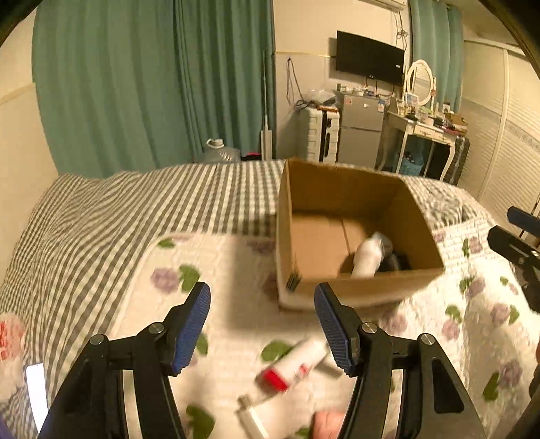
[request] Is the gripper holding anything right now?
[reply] No, the black jaws look open and don't appear to be holding anything.
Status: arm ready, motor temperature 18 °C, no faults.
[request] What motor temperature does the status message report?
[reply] The motor temperature is 18 °C.
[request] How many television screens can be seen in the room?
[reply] There is one television screen.
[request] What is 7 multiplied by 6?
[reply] 7 multiplied by 6 is 42.
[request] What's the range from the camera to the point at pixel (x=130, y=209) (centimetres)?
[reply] approx. 38.1cm
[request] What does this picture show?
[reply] Black gripper jaws reach over a bed with striped and floral bedding, where an open cardboard box and some small items lie, in a room with green curtains.
